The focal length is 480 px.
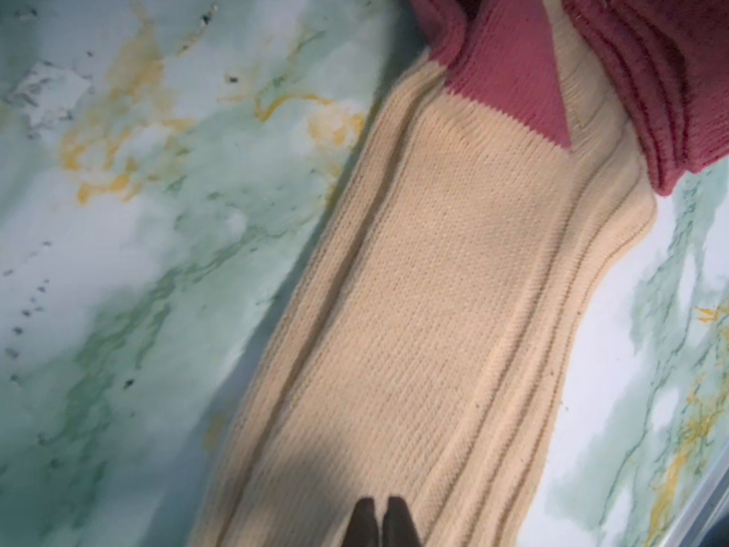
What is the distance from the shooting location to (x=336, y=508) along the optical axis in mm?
106

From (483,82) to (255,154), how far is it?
56mm

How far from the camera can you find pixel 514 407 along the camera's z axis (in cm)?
13.0

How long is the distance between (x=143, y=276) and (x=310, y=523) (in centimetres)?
5.8

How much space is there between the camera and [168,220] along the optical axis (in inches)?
3.67

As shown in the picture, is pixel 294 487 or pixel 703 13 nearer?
pixel 294 487

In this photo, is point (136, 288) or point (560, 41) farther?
point (560, 41)

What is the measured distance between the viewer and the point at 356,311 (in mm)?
108

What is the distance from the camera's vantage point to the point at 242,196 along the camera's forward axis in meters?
0.10

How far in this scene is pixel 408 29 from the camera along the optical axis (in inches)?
4.50

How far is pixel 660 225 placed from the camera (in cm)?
16.8

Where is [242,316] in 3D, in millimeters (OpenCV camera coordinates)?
(-25, 8, 101)

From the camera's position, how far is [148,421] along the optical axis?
9.5 centimetres

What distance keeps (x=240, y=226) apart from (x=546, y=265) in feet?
0.27

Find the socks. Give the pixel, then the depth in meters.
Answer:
(442, 293), 0.117 meters

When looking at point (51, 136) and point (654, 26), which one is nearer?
point (51, 136)

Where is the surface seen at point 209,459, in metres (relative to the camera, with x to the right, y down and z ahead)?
(-0.031, 0.035, 0.101)

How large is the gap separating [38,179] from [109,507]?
0.06 meters
